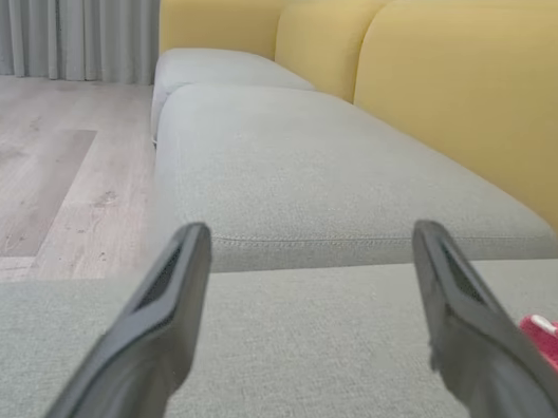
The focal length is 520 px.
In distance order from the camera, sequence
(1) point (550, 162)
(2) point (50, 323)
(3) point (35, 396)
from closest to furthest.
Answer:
(3) point (35, 396)
(2) point (50, 323)
(1) point (550, 162)

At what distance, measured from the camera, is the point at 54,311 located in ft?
1.187

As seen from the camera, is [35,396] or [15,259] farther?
[15,259]

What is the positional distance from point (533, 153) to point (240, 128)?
0.536m

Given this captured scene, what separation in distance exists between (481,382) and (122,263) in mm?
1226

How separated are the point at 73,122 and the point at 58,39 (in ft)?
4.169

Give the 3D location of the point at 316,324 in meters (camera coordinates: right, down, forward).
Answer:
(0.027, 0.081, 0.364)

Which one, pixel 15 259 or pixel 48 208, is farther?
pixel 48 208

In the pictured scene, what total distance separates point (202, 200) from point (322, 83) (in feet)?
4.394

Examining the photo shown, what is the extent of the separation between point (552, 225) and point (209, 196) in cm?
53.8

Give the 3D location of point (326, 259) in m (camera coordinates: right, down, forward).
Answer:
(0.059, 0.062, 0.641)

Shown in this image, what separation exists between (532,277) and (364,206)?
26.2 centimetres

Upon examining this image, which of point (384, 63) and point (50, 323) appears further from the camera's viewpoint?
point (384, 63)

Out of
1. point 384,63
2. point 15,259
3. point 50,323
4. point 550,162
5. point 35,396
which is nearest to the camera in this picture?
point 35,396

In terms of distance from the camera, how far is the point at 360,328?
1.187ft

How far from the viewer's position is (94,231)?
1.365 metres

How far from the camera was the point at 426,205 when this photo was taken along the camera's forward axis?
0.711 metres

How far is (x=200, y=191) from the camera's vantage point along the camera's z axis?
0.724 metres

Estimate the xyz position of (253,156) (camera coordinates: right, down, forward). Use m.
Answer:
(-0.041, -0.085, 0.838)

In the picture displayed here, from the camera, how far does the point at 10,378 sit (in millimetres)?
292

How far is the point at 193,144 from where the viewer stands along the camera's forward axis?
3.066ft

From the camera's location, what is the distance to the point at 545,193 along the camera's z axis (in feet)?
2.679

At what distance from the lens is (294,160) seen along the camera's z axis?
0.832 meters
